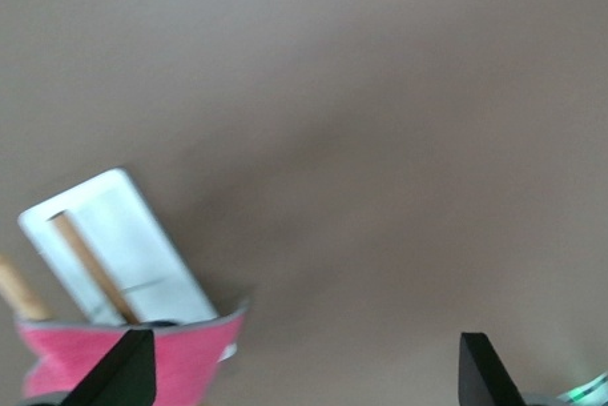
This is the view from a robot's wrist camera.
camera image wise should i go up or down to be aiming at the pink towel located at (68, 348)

down

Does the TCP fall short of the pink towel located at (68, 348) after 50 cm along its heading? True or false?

false

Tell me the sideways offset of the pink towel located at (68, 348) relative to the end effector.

19.5 cm to the left

